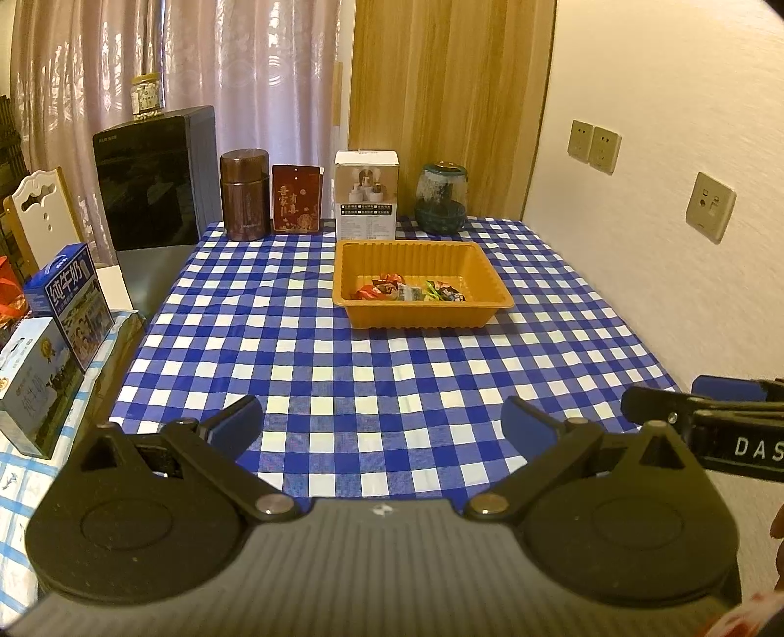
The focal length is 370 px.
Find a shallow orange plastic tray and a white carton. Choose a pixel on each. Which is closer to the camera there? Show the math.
Shallow orange plastic tray: at (494, 274), depth ≈ 61.0 cm
White carton: at (367, 194), depth ≈ 75.8 cm
Depths: 61.0 < 75.8
Closer: shallow orange plastic tray
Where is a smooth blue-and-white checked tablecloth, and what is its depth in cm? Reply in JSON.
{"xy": [313, 362], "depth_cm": 50.5}
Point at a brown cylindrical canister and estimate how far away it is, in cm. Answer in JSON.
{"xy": [244, 195], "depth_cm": 73.2}
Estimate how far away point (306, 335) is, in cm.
55.2
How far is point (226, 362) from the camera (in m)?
0.48
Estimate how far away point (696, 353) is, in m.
0.44
